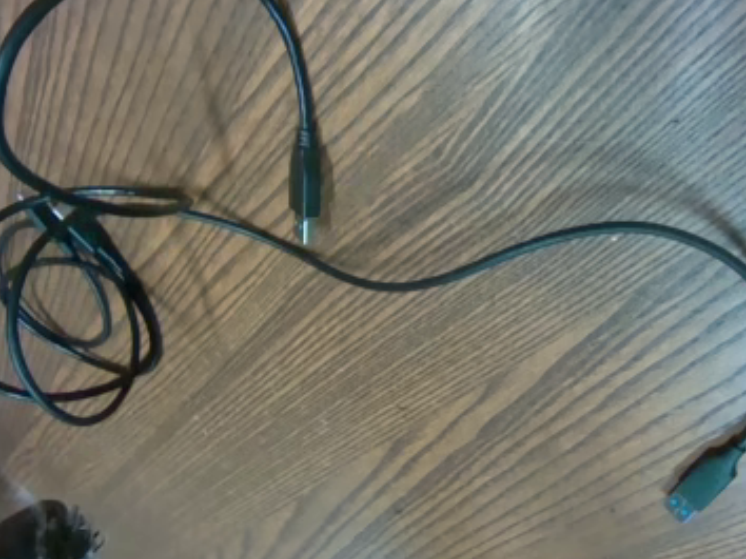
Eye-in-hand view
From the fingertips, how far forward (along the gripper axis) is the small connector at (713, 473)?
Around 6.0in.
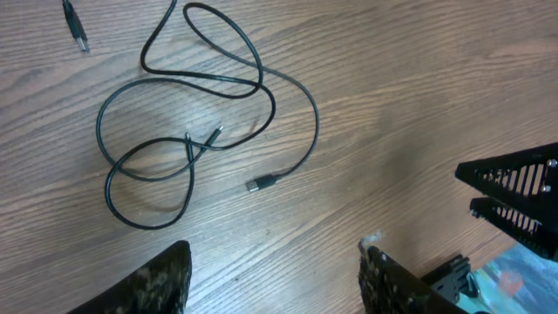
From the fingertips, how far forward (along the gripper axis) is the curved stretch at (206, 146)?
Around 10.2in.
